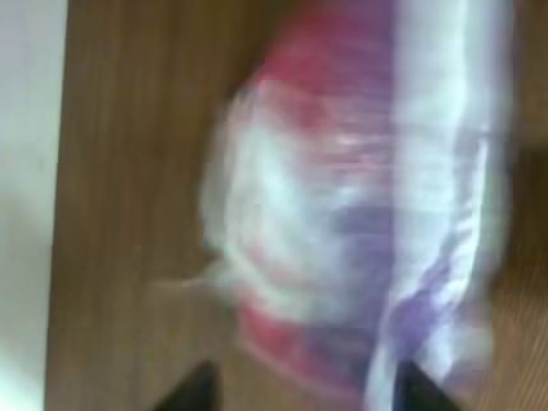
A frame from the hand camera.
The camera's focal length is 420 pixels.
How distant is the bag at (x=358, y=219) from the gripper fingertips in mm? 135 mm
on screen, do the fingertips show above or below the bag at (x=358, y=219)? below
